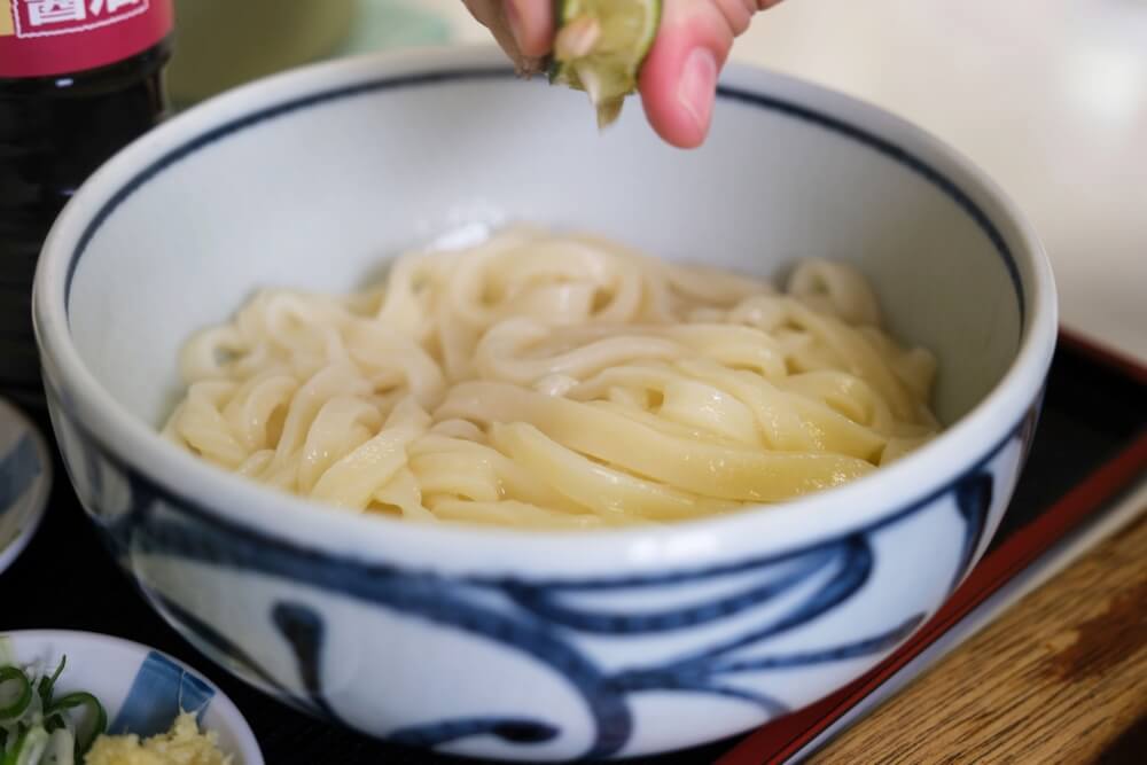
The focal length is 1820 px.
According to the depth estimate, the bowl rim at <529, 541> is 298 mm from the camera.
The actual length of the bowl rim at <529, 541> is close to 175 mm.
